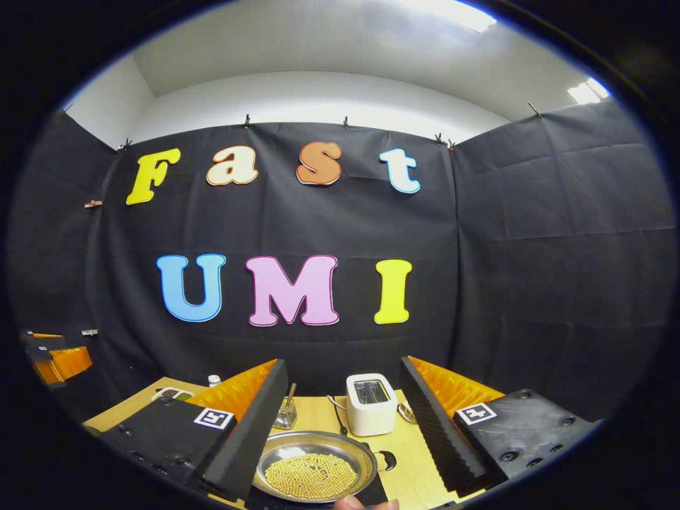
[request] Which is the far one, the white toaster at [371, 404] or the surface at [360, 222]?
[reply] The surface at [360, 222] is the more distant one.
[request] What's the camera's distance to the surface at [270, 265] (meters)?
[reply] I'd say 0.92 meters.
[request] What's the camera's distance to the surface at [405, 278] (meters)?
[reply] Around 1.00 meters.
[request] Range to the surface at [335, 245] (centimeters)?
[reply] Roughly 97 centimeters.
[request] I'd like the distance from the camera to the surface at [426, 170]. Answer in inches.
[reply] Roughly 43 inches from the viewpoint.
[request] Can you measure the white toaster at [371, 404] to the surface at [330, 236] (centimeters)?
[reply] 73 centimeters or so.
